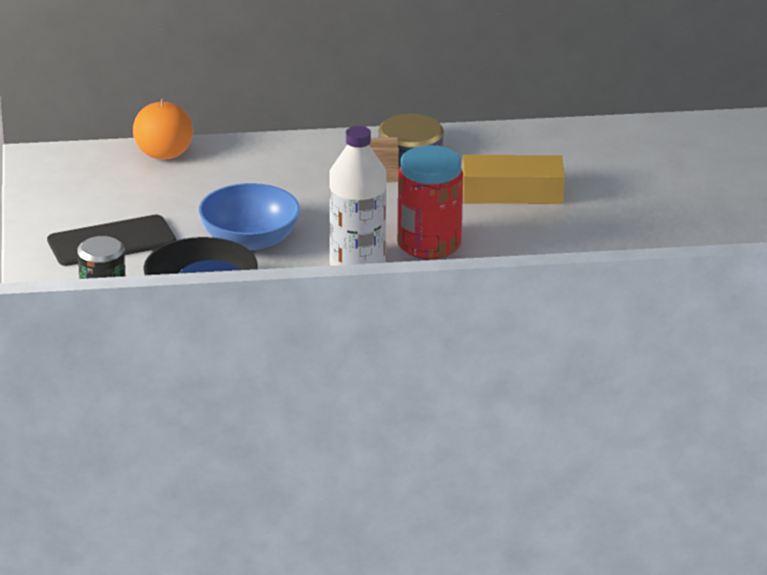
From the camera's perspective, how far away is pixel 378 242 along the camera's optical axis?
3233mm

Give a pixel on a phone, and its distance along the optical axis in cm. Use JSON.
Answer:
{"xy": [125, 230], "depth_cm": 332.0}

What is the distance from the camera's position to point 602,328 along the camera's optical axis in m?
2.75

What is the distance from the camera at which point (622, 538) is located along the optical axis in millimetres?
2898

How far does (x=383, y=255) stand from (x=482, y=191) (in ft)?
0.66

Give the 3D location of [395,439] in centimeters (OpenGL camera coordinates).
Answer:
(1.2, -15.8, -279.4)

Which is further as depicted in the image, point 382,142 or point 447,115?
point 447,115

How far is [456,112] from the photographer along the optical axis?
153.60 inches

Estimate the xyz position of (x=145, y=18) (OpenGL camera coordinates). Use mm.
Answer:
(-333, 376, -3764)

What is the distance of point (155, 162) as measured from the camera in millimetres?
3481

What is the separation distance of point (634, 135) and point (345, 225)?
0.52 metres

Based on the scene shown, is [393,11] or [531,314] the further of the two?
[393,11]

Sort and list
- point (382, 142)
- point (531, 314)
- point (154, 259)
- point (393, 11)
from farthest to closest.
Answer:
point (393, 11), point (382, 142), point (154, 259), point (531, 314)

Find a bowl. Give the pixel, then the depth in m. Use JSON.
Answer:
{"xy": [249, 214], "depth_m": 3.352}

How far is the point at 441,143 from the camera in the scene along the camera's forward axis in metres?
3.49

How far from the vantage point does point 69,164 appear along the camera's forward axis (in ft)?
11.40

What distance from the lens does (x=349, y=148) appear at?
10.437ft

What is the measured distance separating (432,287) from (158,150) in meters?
0.84

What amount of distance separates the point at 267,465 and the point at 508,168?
2.441ft
